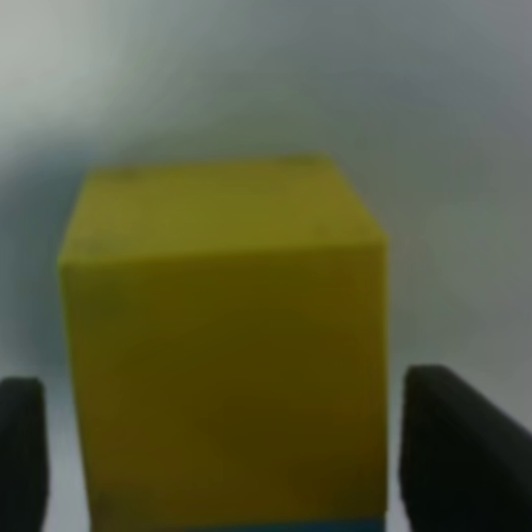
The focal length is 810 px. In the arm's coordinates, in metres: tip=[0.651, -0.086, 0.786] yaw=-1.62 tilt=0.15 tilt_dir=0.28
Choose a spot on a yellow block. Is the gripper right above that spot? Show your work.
Yellow block: pixel (223, 320)
Spot straight below the gripper: (203, 415)
Offset right in the picture ~ 0.002 m
Offset up in the picture ~ 0.022 m
Picture right, in the arm's axes = (cos(yaw), sin(yaw)) = (cos(-1.62), sin(-1.62)) = (-0.049, -0.999)
Picture up, in the arm's axes = (-sin(yaw), cos(yaw)) = (0.999, -0.049)
Move = offset right * picture right + offset up * picture up = 0.002 * (-0.049, -0.999) + 0.022 * (0.999, -0.049) = (0.022, -0.003) m
New position = tip + move = (0.651, -0.086) + (0.022, -0.003) = (0.673, -0.089) m
Length of the move = sqrt(0.022**2 + (-0.003)**2) = 0.022 m
Lined up (within 0.02 m)? 0.022 >= 0.02, so no
